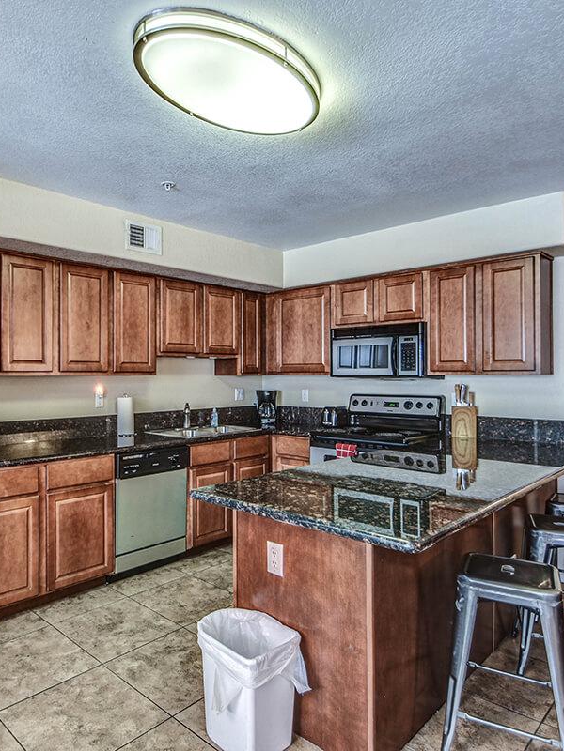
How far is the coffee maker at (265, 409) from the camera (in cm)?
532.8
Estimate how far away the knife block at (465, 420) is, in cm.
381.4
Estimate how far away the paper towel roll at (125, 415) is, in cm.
406.6
